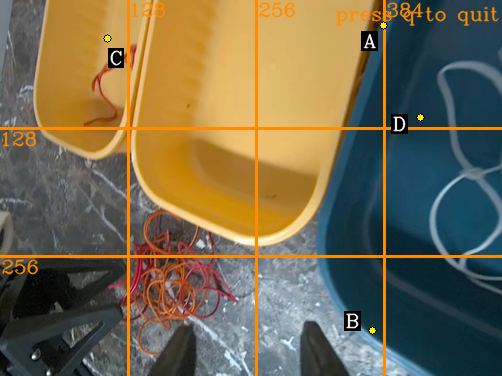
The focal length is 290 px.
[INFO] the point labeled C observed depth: 13.4 inches
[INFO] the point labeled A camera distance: 5.4 inches
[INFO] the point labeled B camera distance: 5.9 inches
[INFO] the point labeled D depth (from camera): 7.3 inches
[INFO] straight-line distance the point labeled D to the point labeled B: 4.9 inches
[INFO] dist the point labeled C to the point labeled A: 12.8 inches
